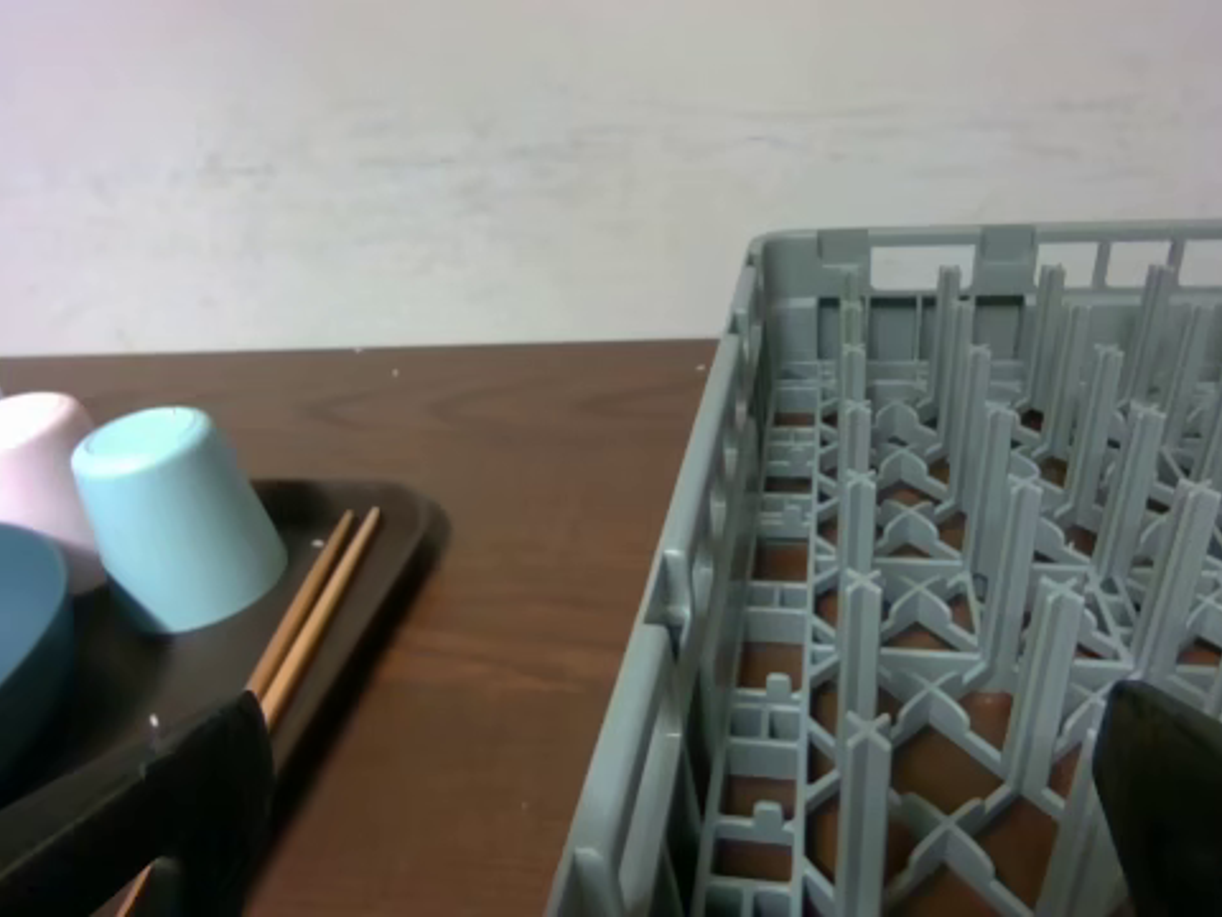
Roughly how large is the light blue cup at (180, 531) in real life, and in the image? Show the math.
Real size ≈ 9.9 cm
Endpoints: (117, 418), (228, 616)
Size in pixels = √((228 − 117)² + (616 − 418)²) = 227 px
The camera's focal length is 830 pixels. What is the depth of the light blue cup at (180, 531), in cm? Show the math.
Distance from the camera = focal length × real size ÷ size in pixels = 830 × 9.9 ÷ 227 = 36.2 cm
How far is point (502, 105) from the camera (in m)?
0.550
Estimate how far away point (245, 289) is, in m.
0.644
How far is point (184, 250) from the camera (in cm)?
63.3
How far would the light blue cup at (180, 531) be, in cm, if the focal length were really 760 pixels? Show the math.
Distance from the camera = focal length × real size ÷ size in pixels = 760 × 9.9 ÷ 227 = 33.1 cm
